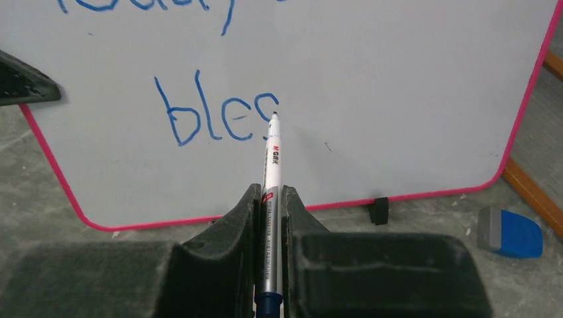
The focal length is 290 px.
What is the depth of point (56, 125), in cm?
23.6
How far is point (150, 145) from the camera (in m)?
0.248
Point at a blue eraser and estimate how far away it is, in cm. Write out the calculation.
Pixel: (509, 233)
Endpoints: (506, 255), (513, 212)
Size in pixels = √((513 - 506)² + (255 - 212)²) = 44 px
True size ≈ 4.5 cm
Depth = focal length × true size / size in pixels = 290 × 4.5 / 44 = 29.7 cm
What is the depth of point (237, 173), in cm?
26.6
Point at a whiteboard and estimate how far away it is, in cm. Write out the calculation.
Pixel: (392, 79)
Endpoints: (26, 115), (520, 115)
Size in pixels = 520 - 26 = 494 px
True size ≈ 41.2 cm
Depth = focal length × true size / size in pixels = 290 × 41.2 / 494 = 24.2 cm
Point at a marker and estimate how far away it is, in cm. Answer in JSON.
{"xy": [268, 298], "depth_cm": 9.3}
